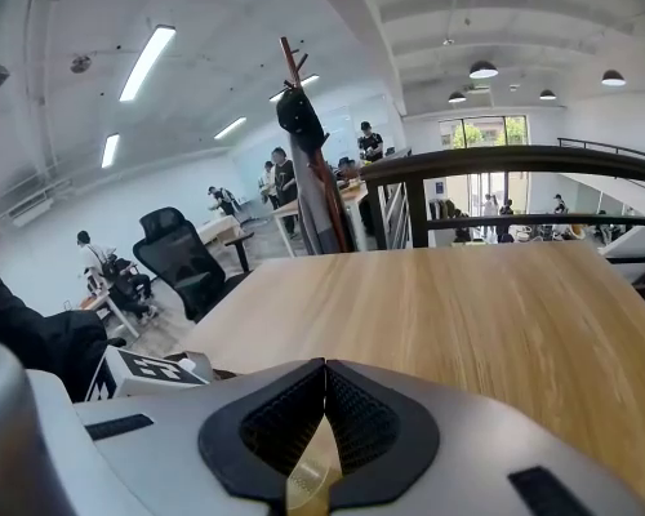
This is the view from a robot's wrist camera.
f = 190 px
real distance point 230,311 to point 470,275 (centimetres): 67
real distance point 196,210 to point 245,107 (centimetres): 302
real distance point 208,253 to point 160,298 (centimetres): 298
distance from camera to point 196,210 (centimetres): 473
